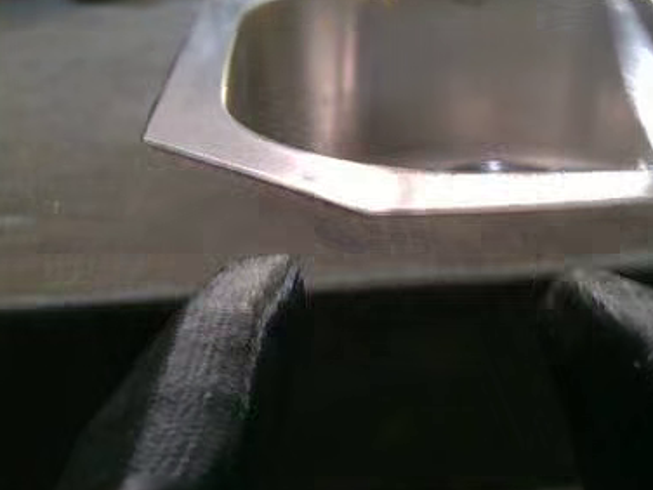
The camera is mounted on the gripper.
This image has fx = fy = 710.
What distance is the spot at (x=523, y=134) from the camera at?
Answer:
Its depth is about 69.9 cm.
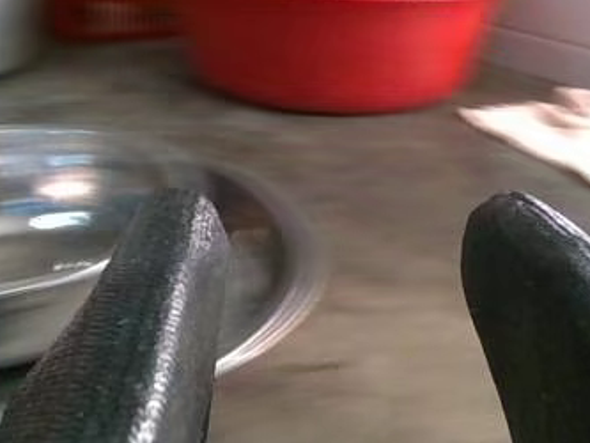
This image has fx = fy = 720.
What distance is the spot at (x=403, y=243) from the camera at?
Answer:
Its depth is about 34.1 cm.
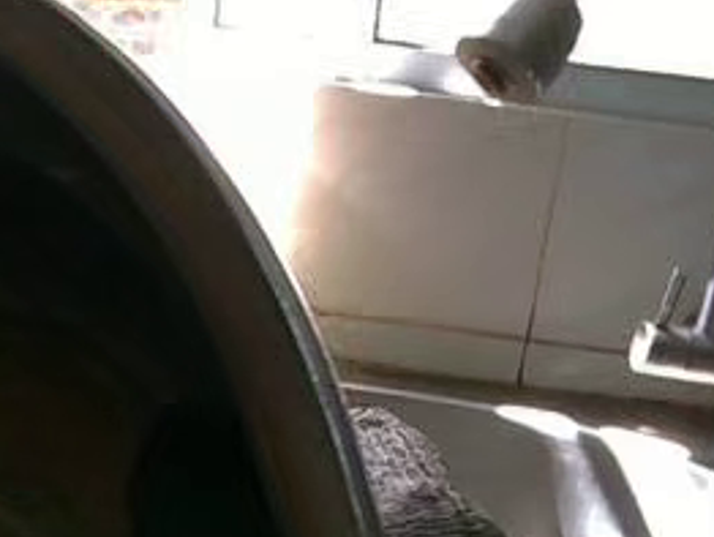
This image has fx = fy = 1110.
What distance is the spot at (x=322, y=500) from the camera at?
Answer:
Its depth is about 6.2 cm.
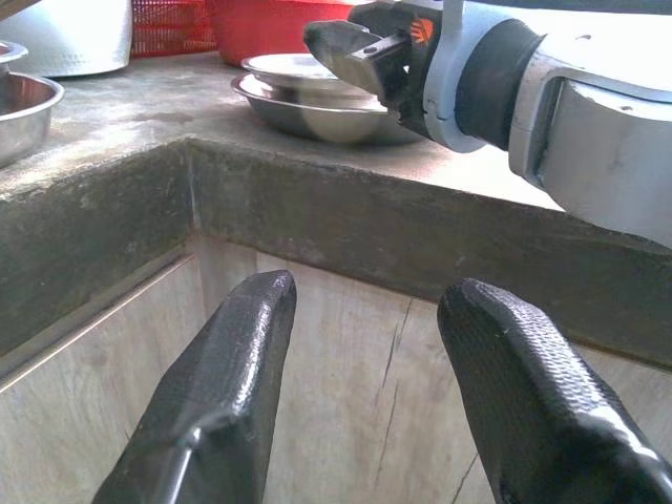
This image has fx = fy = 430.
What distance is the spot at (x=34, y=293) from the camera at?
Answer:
Its depth is about 22.3 cm.
